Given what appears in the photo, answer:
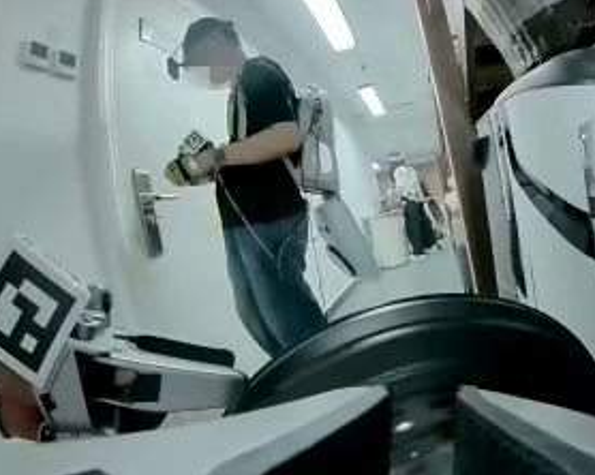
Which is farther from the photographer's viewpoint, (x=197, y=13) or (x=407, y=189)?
(x=407, y=189)

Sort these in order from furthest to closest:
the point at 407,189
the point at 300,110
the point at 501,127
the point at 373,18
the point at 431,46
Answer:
the point at 407,189
the point at 373,18
the point at 431,46
the point at 300,110
the point at 501,127

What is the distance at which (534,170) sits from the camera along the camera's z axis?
592 mm

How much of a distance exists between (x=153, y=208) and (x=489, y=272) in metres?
1.61

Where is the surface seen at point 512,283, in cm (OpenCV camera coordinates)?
(63.4, 14.8, 81.8)

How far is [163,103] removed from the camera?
4.876 ft

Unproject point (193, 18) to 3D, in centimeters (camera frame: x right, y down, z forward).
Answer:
(-66.1, -119.2, 170.9)

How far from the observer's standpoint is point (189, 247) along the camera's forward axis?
4.936 feet

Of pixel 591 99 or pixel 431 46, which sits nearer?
pixel 591 99

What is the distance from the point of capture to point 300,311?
3.997 feet

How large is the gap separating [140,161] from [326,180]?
753mm

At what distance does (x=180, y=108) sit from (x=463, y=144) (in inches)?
56.04

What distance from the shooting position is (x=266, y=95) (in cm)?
110.7

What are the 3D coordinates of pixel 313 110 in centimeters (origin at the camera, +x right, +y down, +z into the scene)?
(4.2, -47.5, 119.8)

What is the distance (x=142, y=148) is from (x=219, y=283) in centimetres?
68.1

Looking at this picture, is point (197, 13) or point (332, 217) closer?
point (332, 217)

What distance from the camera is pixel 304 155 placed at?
1.17 m

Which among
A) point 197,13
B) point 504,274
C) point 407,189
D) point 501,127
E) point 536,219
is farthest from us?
point 407,189

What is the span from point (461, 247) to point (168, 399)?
2.01 m

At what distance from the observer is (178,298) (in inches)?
54.53

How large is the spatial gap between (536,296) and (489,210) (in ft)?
1.44

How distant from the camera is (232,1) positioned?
2088 mm

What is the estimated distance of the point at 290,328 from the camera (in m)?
1.22
